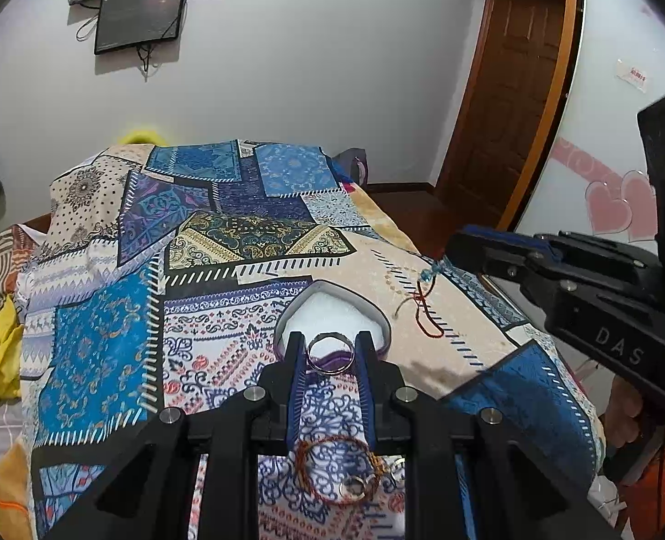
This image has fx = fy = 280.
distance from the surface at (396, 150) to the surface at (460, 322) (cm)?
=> Close to 180.1 cm.
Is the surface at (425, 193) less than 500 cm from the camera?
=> Yes
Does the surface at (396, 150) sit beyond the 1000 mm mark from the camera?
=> Yes
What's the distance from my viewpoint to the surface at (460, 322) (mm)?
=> Roughly 277 mm from the viewpoint.
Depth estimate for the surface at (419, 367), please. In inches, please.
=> About 9.3 in from the camera.
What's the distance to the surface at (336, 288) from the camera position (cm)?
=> Its depth is about 27.5 cm.
